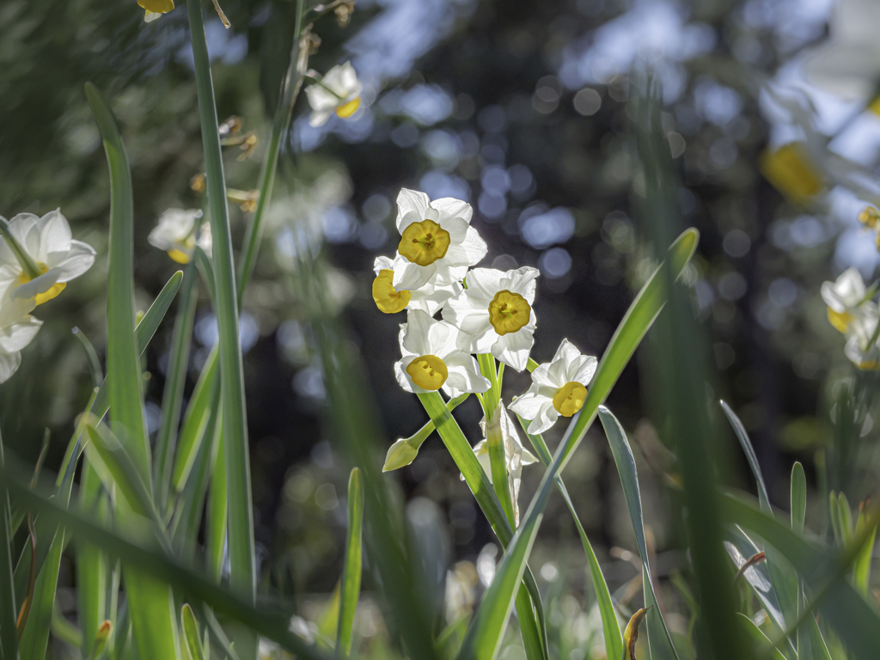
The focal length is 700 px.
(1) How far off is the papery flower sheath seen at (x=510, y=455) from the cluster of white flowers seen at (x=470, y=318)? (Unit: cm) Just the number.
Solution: 5.5
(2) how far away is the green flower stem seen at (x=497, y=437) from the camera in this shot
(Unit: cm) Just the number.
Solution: 25.4
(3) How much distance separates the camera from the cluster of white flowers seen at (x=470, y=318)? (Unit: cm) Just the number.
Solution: 27.2
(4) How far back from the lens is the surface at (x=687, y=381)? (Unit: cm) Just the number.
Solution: 12.9
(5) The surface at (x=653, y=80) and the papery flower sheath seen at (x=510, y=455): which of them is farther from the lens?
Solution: papery flower sheath seen at (x=510, y=455)
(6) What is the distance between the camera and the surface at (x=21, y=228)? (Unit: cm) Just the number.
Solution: 27.4
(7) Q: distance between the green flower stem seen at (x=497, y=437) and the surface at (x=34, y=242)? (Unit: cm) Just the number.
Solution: 19.5
